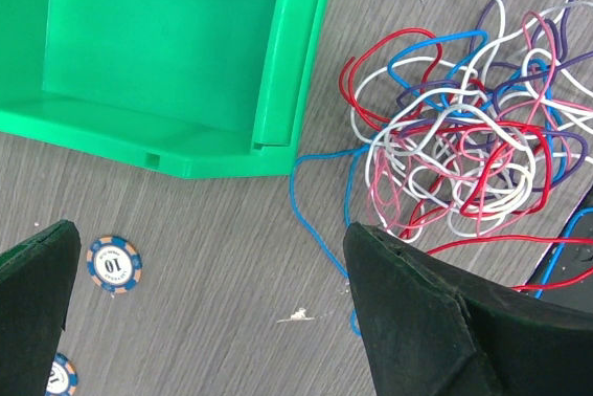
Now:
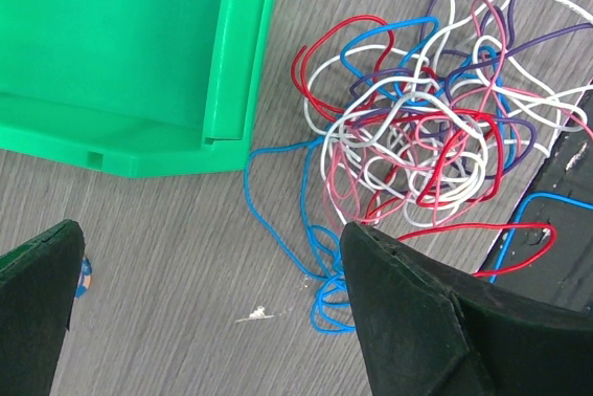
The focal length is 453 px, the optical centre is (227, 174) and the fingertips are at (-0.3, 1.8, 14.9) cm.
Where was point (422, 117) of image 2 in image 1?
[468, 129]
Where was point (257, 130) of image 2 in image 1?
[304, 137]
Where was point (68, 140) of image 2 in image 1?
[128, 142]
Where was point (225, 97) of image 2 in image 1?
[274, 105]
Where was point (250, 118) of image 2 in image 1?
[298, 126]
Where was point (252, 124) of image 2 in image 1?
[299, 131]
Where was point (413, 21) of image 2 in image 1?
[462, 34]
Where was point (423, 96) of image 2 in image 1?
[467, 108]
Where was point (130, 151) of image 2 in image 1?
[184, 154]
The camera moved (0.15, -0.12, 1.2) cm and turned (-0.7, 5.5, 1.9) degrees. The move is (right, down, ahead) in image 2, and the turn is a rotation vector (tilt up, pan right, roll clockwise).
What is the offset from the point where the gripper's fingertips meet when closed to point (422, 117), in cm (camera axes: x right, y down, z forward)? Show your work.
Same point in image 1: (468, 129)
Lens distortion: small
Without the rotation = (468, 129) rotated by (0.7, -5.5, -1.9) degrees = (413, 119)
Shift in x = 413 - 422 = -9 px, too small to triangulate
Depth by eye ≈ 18.0 cm
Right of the camera = (x - centre x) * depth / focal length = (422 - 227) * 18.0 / 453 = 7.7 cm
Down from the camera = (y - centre y) * depth / focal length = (117 - 174) * 18.0 / 453 = -2.3 cm
From the fingertips = (right, down, depth) - fingertips = (7.7, -2.3, 18.0) - (-0.3, 1.8, 14.9) = (8.0, -4.1, 3.1) cm
Between the fingers? no
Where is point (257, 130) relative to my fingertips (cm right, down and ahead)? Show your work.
Same point in image 1: (304, 137)
Lens distortion: small
Without the rotation = (304, 137) rotated by (0.7, -5.5, -1.9) degrees = (259, 130)
Shift in x = 259 - 257 = 2 px, too small to triangulate
Depth by eye ≈ 24.8 cm
Right of the camera = (x - centre x) * depth / focal length = (257 - 227) * 24.8 / 453 = 1.6 cm
Down from the camera = (y - centre y) * depth / focal length = (130 - 174) * 24.8 / 453 = -2.4 cm
From the fingertips = (right, down, depth) - fingertips = (1.6, -2.4, 24.8) - (-0.3, 1.8, 14.9) = (1.9, -4.2, 9.9) cm
Between the fingers? no
